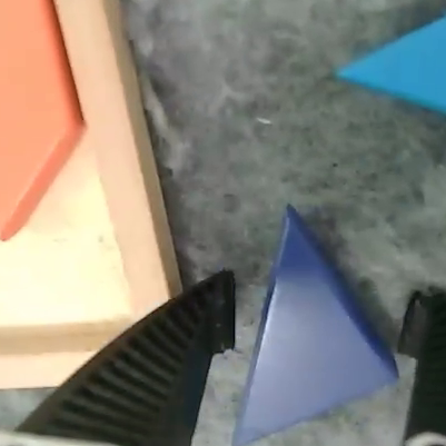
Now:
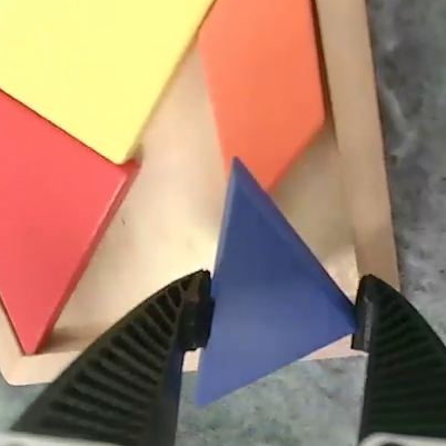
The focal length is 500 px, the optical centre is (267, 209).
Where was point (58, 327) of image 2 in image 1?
out of view
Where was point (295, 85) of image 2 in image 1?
[38, 86]
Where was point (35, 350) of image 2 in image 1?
out of view
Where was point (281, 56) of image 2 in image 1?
[20, 53]
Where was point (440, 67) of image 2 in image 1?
[210, 75]
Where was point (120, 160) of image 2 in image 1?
out of view
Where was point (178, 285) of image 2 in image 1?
on the gripper
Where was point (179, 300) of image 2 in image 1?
on the gripper
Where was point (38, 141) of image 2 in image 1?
out of view
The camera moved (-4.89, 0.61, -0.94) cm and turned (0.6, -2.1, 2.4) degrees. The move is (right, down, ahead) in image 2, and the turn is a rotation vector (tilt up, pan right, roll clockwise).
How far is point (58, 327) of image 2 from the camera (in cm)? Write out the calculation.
Same point in image 1: out of view, so can't triangulate
Depth by eye: about 15.2 cm
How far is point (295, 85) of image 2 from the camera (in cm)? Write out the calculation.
Same point in image 1: (38, 86)
Lens distortion: small
With the camera's turn undone = (38, 86) rotated by (-0.6, 2.1, -2.4) degrees = (56, 103)
Shift in x = 56 - 295 = -239 px
Pixels from centre = 56 - 267 = -211 px
Depth = (focal length * move right - pixels from centre * move ahead) / shift = (500 * (-4.89) - (-211) * (-0.94)) / (-239) = (-2445 - 198.34) / (-239) = -2643.34 / (-239) = 11.1 cm
